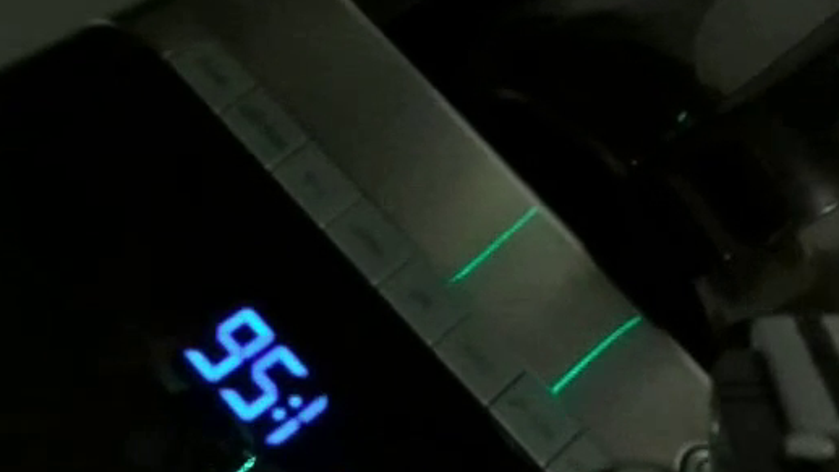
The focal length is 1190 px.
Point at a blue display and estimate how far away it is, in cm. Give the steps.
Position in the image: (285, 411)
Edge pixels: (217, 331), (302, 427)
Size in pixels = sqrt((302 - 217)^2 + (427 - 331)^2) = 128 px
Real size: about 2.4 cm
Depth = focal length * real size / size in pixels = 1190 * 2.4 / 128 = 22.3 cm
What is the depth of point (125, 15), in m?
0.25
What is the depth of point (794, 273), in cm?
33.5
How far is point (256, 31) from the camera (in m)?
0.25
